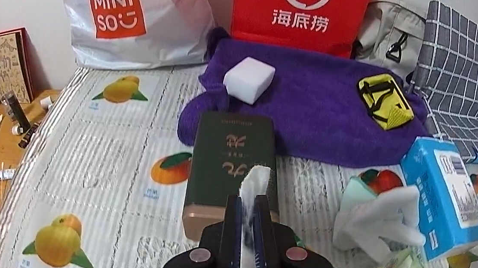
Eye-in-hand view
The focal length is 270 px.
the white sponge @ x=248, y=78 width across:
5.7cm
further back: the white Miniso bag or the purple towel:
The purple towel
direct distance the purple towel @ x=314, y=106–the white sponge @ x=248, y=78:
11.7cm
the white sponge @ x=248, y=78 depth value:
35.3cm
